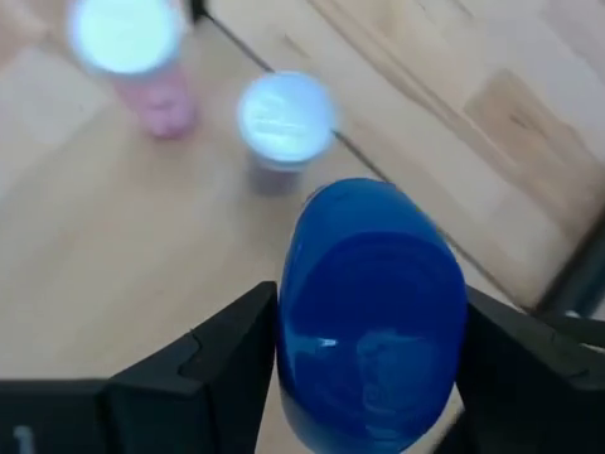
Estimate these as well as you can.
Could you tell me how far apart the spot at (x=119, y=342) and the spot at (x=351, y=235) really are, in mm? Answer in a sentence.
Between the spot at (x=119, y=342) and the spot at (x=351, y=235), the distance is 123 mm.

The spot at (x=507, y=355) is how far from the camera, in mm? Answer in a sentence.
The distance from the camera to the spot at (x=507, y=355) is 71 mm.

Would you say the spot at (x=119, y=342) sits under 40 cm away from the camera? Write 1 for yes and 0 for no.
1

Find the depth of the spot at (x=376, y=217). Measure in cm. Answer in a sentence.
Along the camera's viewing axis, the spot at (x=376, y=217) is 8.0 cm out.

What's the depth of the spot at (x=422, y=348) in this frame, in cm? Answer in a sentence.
The estimated depth of the spot at (x=422, y=348) from the camera is 7.5 cm.

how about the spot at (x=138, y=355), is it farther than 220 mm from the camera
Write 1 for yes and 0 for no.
0

